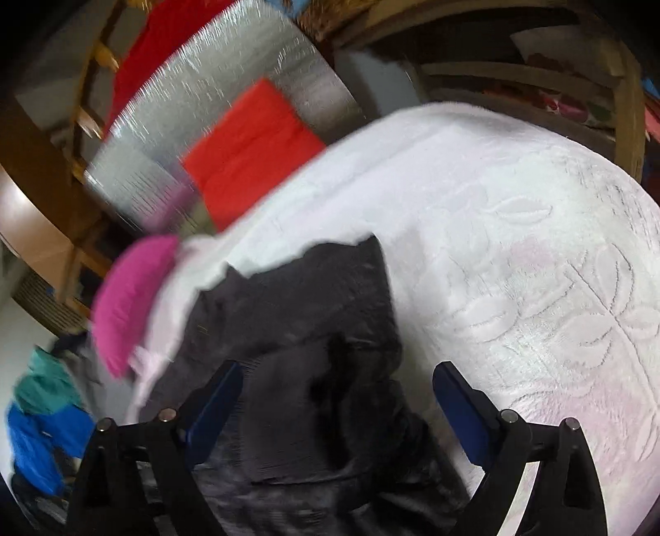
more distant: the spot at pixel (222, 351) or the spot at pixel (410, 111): the spot at pixel (410, 111)
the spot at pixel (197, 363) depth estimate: 32 centimetres
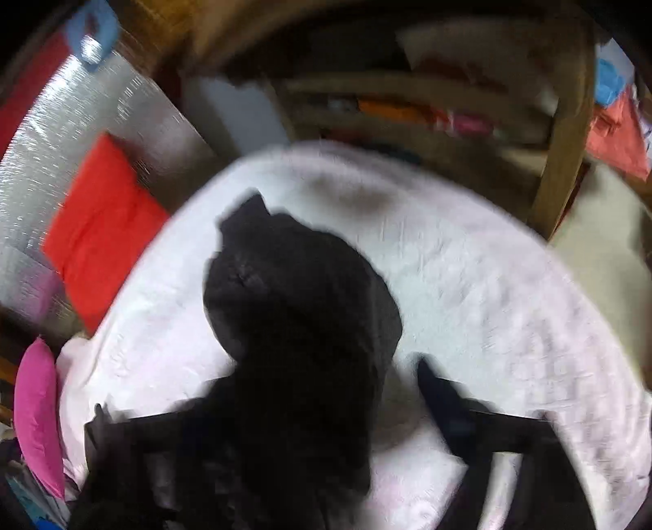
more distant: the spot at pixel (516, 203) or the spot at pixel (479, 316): the spot at pixel (516, 203)
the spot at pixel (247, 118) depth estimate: 61 centimetres
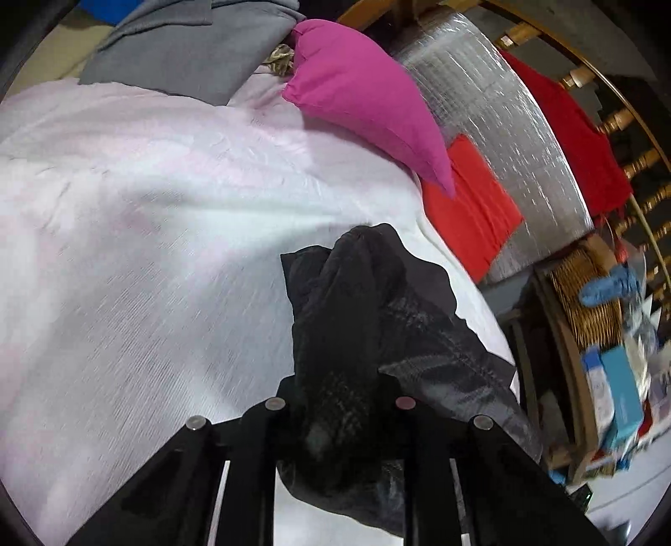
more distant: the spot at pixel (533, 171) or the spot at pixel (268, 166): the spot at pixel (533, 171)
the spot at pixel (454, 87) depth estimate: 60 centimetres
